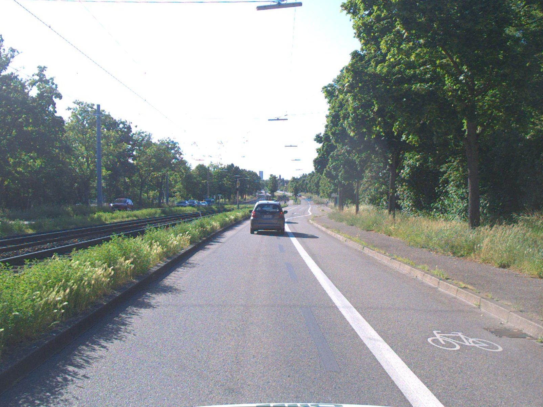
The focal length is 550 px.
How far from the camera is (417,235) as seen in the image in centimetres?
1936

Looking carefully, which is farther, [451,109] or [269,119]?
[269,119]

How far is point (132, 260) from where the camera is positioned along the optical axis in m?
10.1

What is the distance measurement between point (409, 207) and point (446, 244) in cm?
2461

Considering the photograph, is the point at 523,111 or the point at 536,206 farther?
the point at 536,206

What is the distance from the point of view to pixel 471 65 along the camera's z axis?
14.2m

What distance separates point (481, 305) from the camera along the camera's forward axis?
859 centimetres

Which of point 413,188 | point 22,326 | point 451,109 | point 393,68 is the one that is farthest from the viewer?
point 413,188

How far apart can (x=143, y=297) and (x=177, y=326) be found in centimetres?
202

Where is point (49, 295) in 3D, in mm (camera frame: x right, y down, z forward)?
(-2376, 944, 5862)

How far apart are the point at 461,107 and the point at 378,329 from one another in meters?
11.3

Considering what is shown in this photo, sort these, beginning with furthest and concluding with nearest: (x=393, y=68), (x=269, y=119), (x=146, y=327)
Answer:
(x=269, y=119), (x=393, y=68), (x=146, y=327)

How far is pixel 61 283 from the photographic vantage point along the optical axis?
669 centimetres

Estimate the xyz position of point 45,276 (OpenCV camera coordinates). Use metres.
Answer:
(-2.65, 0.82, 6.43)

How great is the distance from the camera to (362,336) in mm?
6290

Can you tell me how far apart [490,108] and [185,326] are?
12556 millimetres

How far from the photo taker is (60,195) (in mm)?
68426

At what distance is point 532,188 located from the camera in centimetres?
2223

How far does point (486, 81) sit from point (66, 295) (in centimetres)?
1350

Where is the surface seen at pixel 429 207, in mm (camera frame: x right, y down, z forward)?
(10457, 245, 36362)

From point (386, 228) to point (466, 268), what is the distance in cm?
1205

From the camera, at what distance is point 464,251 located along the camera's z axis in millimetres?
14985
